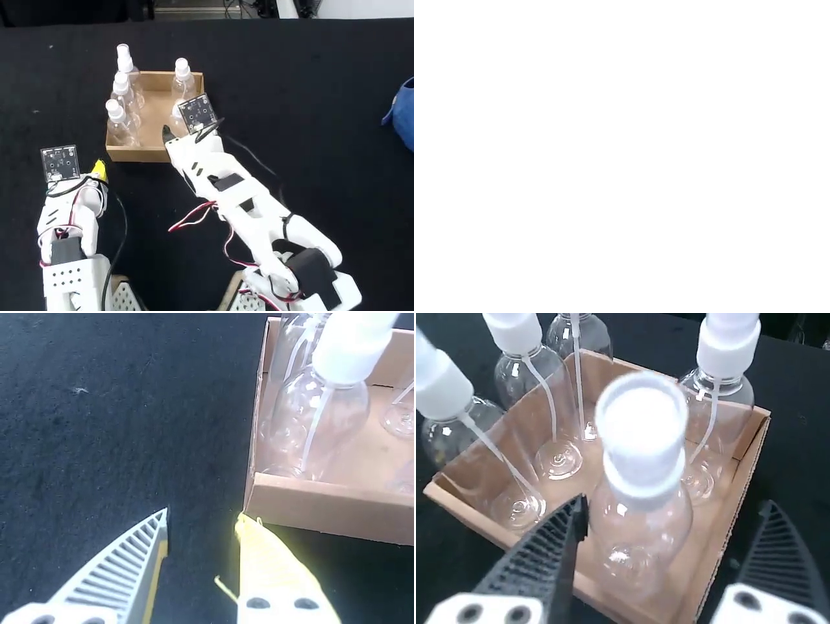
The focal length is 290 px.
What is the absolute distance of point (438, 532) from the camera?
224 mm

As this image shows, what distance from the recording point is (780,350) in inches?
13.36

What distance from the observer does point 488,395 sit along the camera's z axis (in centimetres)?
31.5

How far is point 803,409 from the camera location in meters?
0.288

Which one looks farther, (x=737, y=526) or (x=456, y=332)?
(x=456, y=332)

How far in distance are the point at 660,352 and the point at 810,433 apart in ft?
0.599

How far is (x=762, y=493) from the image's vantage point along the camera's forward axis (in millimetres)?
235

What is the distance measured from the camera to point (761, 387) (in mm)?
307

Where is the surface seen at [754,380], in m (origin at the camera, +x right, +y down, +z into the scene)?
(0.135, -0.094, 0.312)

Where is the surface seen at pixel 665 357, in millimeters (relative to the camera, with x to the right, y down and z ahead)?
(43, -129, 339)

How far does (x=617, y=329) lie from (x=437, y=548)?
0.312 meters

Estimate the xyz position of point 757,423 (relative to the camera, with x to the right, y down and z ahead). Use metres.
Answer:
(0.094, -0.032, 0.212)

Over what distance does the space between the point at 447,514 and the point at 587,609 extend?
0.447ft

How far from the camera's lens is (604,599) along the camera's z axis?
0.146 metres

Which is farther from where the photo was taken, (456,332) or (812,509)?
(456,332)

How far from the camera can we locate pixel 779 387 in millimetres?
305

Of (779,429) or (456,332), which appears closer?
(779,429)

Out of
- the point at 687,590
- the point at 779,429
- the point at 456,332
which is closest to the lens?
the point at 687,590

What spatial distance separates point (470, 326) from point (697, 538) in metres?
0.402

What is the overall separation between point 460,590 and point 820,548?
25.3 centimetres

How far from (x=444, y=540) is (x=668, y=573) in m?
0.169

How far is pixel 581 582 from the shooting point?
0.151m

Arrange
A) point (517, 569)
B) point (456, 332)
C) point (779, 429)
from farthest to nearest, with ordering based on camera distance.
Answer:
point (456, 332), point (779, 429), point (517, 569)
